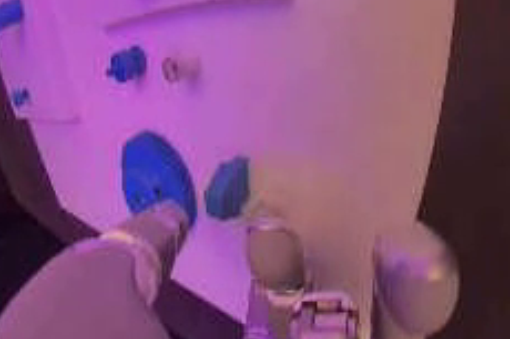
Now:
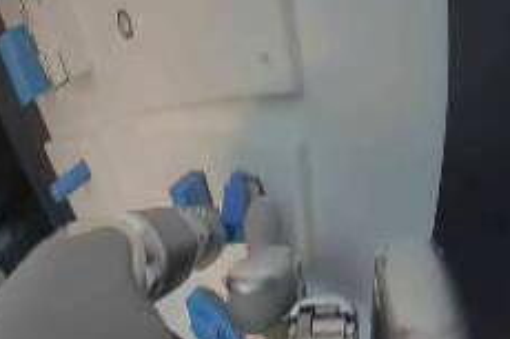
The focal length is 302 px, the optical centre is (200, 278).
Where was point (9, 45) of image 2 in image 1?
out of view
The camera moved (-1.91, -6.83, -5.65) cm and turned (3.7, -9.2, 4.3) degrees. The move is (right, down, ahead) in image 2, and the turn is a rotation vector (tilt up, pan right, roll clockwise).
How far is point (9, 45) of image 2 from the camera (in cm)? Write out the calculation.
In image 1: out of view, so can't triangulate
Depth: about 20.8 cm
